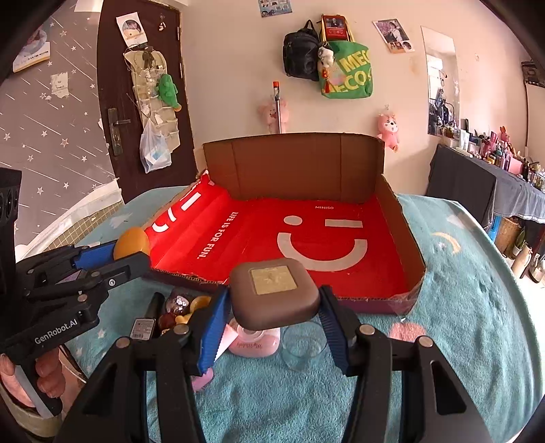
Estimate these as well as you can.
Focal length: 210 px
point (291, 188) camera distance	0.407 metres.
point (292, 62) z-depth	0.888 metres.
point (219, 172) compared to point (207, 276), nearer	Point (207, 276).
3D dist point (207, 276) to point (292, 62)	1.237 metres.
